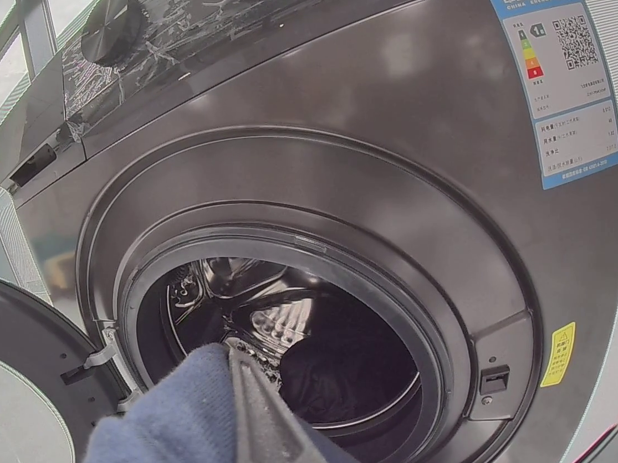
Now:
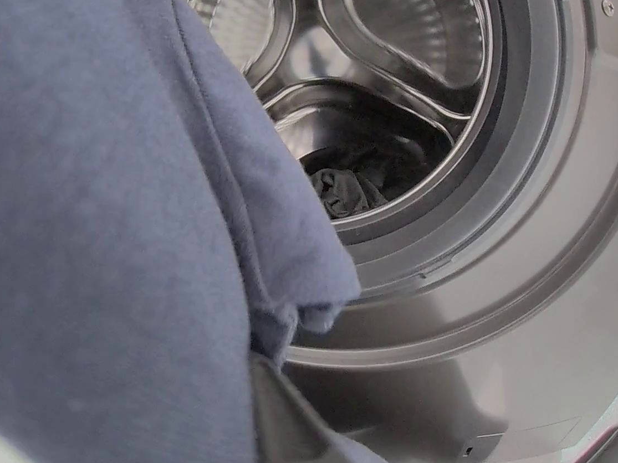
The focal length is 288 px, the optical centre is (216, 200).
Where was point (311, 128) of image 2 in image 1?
[308, 311]
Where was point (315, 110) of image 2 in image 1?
[312, 299]
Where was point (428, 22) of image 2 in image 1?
hidden
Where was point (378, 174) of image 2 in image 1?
[353, 369]
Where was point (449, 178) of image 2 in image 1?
[383, 423]
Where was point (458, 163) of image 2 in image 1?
[394, 414]
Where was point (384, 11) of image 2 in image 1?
hidden
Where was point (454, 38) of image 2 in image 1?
hidden
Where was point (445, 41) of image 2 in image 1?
hidden
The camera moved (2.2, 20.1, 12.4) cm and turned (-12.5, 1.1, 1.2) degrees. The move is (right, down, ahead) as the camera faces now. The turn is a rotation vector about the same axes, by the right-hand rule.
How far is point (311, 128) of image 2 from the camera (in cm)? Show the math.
In image 1: (308, 311)
Lens distortion: too large to triangulate
Estimated depth ≈ 41.9 cm
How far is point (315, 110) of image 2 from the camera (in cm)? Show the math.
In image 1: (312, 299)
Lens distortion: too large to triangulate
Estimated depth ≈ 40.5 cm
